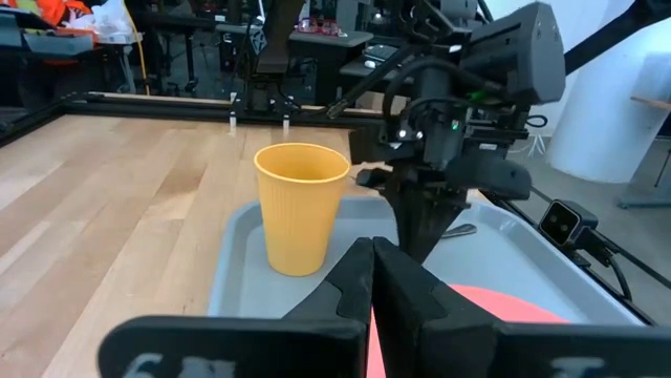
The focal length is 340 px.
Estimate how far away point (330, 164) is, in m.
0.314
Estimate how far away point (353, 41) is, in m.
1.157
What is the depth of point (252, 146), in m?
0.599
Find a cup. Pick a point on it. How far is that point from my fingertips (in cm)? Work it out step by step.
Where the fingertips would meet: at (370, 251), depth ≈ 11.0 cm
Cup: at (301, 168), depth ≈ 32.5 cm
Ahead = object depth - fingertip depth = 32.5 - 11.0 = 21.5 cm
Right of the fingertips ≈ -4.6 cm
Down from the fingertips ≈ -4.2 cm
Total distance = √(ahead² + right² + down²) = √(21.5² + (-4.6)² + (-4.2)²) = 22.4 cm
